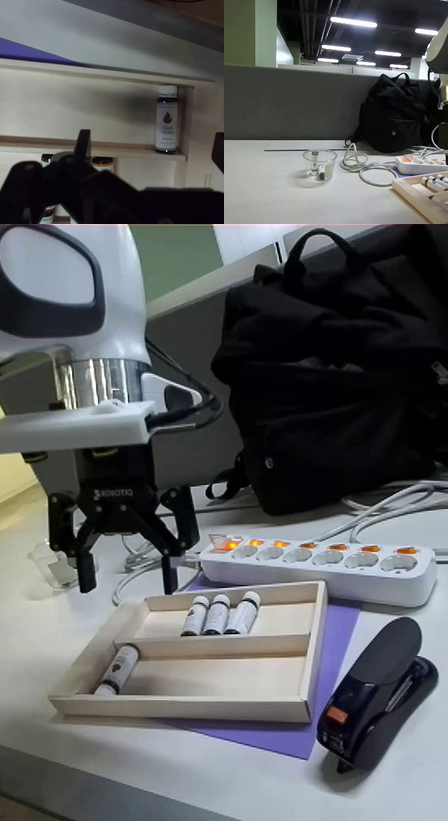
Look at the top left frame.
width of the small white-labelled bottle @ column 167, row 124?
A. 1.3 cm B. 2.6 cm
B
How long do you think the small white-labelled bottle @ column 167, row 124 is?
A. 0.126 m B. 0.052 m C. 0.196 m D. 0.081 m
D
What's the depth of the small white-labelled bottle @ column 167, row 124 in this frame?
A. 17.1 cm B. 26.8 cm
B
